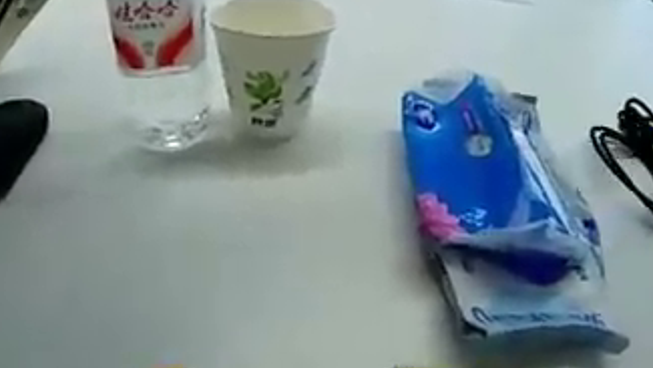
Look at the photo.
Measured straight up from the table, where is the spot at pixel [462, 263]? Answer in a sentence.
The spot at pixel [462, 263] is 16 millimeters above the table.
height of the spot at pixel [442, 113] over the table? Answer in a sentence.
Relative to the table, the height of the spot at pixel [442, 113] is 27 millimeters.
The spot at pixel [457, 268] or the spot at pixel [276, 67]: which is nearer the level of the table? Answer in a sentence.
The one that's lower is the spot at pixel [457, 268].
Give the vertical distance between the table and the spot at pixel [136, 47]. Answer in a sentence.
The spot at pixel [136, 47] is 79 millimeters above the table.
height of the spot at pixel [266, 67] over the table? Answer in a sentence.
Relative to the table, the height of the spot at pixel [266, 67] is 59 millimeters.
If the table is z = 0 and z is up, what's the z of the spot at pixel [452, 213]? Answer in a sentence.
Relative to the table, the height of the spot at pixel [452, 213] is 24 millimeters.
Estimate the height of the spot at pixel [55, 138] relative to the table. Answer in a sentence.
The spot at pixel [55, 138] is 0 millimeters above the table.
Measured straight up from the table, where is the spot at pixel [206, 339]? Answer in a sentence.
Relative to the table, the height of the spot at pixel [206, 339] is 0 millimeters.
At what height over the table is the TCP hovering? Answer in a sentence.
To bring its tips level with the table, the hand must descend 57 millimeters.
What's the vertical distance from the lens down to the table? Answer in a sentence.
The lens's height over the table is 182 millimeters.
